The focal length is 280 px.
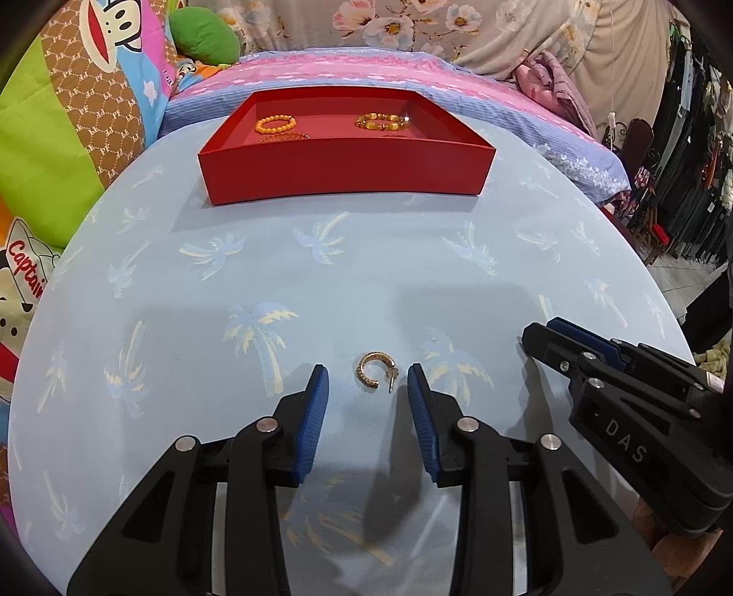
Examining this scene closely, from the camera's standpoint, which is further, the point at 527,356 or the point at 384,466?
the point at 527,356

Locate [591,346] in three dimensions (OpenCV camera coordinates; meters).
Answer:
(0.122, 0.027, 0.115)

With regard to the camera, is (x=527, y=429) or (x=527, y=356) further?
(x=527, y=356)

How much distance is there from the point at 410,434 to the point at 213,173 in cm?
21.5

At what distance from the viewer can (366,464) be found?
0.11 metres

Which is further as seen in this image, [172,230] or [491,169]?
[491,169]

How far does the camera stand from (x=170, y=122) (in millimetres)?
373

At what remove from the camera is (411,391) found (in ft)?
0.38

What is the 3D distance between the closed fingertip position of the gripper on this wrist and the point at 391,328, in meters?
0.03

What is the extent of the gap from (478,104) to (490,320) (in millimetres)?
545

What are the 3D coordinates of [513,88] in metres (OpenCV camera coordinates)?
(0.691, -0.985, 0.915)

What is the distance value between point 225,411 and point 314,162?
17.3 centimetres

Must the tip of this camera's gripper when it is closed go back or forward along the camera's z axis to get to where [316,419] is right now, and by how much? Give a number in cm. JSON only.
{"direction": "back", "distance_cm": 3.4}

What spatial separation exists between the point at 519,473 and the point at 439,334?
92mm

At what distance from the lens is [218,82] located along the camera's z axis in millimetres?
442

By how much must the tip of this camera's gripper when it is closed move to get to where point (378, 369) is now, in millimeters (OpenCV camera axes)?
(6, 0, 2)

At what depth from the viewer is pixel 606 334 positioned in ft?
0.51

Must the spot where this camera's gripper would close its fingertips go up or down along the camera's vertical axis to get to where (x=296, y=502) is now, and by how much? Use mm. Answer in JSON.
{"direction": "down", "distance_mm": 50}

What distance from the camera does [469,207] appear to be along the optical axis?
22.5 cm

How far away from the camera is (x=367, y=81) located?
16.74 inches

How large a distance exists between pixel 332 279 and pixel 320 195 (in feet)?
0.29

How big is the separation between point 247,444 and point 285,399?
0.03 meters

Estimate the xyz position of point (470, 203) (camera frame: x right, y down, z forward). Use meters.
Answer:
(0.092, -0.083, 0.229)

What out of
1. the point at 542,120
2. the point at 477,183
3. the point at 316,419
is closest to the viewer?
the point at 316,419

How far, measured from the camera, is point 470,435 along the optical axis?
7.1cm

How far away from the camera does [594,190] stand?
0.53 m

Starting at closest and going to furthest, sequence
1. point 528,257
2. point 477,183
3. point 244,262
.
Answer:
1. point 244,262
2. point 528,257
3. point 477,183
